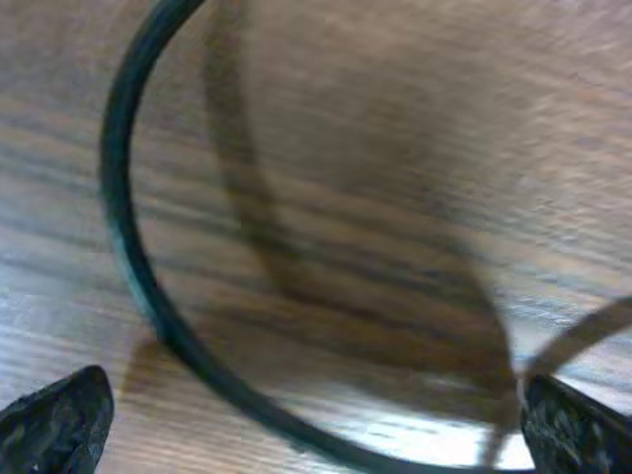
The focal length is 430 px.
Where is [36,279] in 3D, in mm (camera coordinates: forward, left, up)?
(101, 66, -10)

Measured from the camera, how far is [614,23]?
9.8 cm

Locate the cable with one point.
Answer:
[162,323]

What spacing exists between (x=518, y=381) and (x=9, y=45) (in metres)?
0.143

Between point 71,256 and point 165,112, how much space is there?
40 millimetres

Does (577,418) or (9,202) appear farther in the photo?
(9,202)

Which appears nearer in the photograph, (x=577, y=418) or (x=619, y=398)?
(x=577, y=418)

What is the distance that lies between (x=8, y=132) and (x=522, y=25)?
12.2cm

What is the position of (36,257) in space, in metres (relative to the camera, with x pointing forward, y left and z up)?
(0.101, 0.066, -0.005)

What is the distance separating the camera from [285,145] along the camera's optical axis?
99 millimetres

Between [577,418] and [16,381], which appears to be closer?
[577,418]

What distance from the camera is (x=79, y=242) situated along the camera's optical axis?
0.101 meters

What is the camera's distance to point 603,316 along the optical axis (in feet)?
0.337

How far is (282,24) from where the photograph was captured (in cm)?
9.7

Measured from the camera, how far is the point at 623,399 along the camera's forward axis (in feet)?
0.342

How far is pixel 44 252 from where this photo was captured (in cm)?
10.1

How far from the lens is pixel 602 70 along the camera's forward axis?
9.9cm

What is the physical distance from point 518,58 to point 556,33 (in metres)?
0.011
